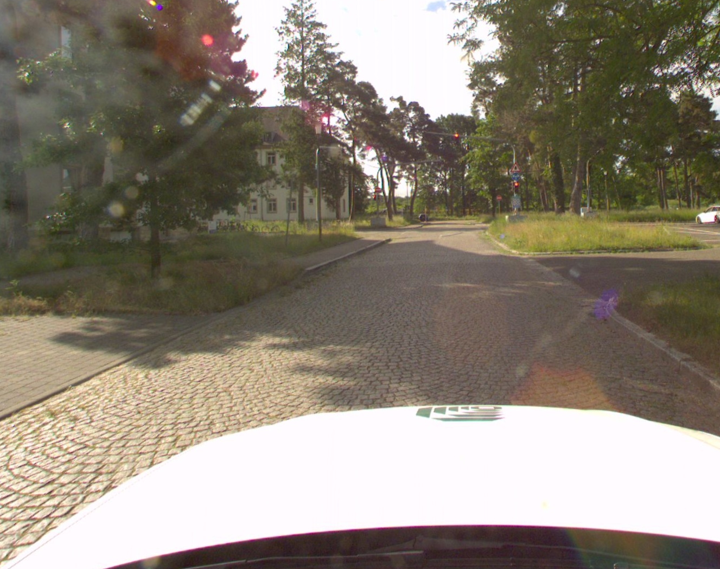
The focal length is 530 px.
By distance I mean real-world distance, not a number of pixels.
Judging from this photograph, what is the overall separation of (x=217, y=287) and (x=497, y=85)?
6505mm

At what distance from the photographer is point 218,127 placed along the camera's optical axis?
12.5m

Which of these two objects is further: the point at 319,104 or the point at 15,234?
the point at 319,104

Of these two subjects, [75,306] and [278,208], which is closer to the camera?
[75,306]

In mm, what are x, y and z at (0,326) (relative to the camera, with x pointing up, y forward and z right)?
(-525, 9227, -5276)

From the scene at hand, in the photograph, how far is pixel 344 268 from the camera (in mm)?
15493

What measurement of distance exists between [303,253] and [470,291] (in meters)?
10.6

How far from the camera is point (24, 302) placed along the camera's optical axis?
10.3 meters

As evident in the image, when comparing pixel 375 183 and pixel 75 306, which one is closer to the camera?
pixel 75 306

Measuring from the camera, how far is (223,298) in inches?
406

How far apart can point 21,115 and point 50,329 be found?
2081 centimetres

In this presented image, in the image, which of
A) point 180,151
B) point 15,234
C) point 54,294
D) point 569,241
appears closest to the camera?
point 54,294

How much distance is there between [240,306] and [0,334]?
131 inches

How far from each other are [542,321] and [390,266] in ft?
27.7

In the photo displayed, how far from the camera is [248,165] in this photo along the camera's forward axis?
12167 millimetres

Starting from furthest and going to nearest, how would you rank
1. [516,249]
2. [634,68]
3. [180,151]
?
[516,249] > [180,151] > [634,68]

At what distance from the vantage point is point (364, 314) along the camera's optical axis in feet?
26.6

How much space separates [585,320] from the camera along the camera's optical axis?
282 inches

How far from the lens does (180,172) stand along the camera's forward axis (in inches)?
527

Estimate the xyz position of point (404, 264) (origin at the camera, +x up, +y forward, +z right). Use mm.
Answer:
(589, 15470, 1403)

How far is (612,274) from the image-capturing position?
36.8ft

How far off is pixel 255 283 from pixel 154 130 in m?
5.28

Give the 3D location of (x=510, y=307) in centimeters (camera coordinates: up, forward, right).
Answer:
(-37, 814, 242)
